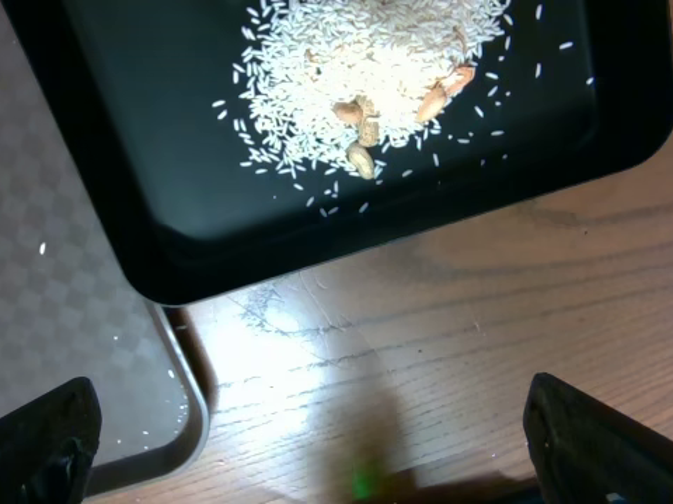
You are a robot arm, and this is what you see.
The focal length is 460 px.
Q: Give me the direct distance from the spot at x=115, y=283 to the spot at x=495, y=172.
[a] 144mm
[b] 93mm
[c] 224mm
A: [c] 224mm
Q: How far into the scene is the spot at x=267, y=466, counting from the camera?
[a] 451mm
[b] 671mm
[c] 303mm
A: [c] 303mm
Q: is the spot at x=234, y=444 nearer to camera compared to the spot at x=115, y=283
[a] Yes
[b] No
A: [b] No
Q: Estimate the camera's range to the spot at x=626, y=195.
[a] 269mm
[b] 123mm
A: [a] 269mm
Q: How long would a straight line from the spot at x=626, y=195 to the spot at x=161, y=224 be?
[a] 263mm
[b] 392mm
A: [a] 263mm
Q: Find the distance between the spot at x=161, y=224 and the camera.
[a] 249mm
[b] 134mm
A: [a] 249mm
